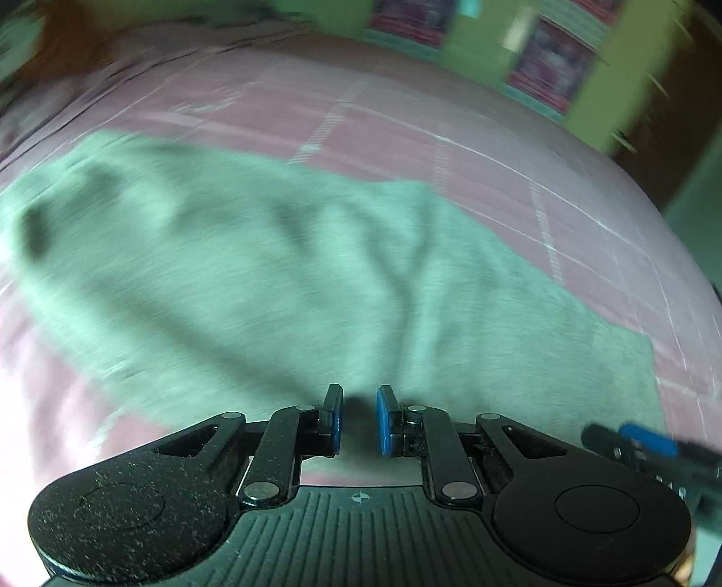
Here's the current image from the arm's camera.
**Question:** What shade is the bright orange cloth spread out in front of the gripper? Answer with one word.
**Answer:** Green

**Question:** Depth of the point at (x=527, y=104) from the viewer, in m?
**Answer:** 1.373 m.

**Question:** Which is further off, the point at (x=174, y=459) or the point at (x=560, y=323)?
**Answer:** The point at (x=560, y=323).

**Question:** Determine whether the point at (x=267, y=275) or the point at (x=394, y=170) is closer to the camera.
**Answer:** The point at (x=267, y=275).

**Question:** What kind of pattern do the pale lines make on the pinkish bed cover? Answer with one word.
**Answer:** Stripes

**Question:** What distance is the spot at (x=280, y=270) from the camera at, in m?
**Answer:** 0.213 m.

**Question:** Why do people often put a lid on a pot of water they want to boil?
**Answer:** To keep heat in

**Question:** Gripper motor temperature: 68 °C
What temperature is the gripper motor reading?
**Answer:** The gripper motor is at 68 °C.

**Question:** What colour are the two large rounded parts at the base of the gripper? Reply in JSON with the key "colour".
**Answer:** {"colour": "black"}

